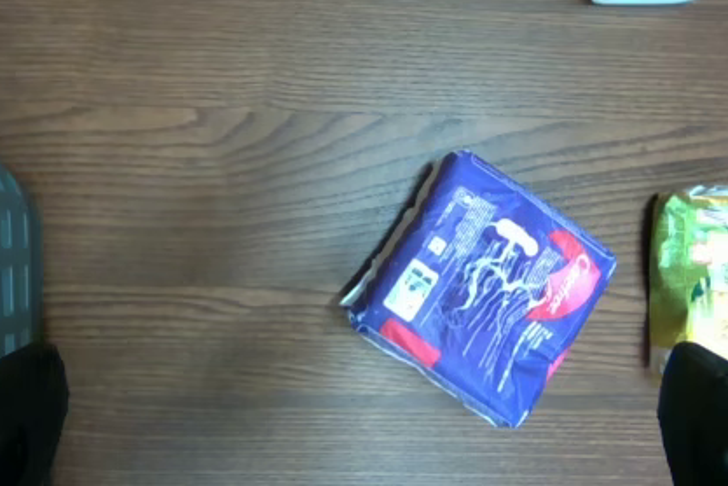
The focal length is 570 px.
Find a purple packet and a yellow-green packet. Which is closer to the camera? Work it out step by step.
Purple packet: at (477, 292), depth: about 33.7 cm
Yellow-green packet: at (709, 243), depth: about 37.4 cm
Comparison: 33.7 < 37.4
Answer: purple packet
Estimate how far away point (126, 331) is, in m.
0.38
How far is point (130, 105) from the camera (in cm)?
39.9
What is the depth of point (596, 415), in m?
0.40
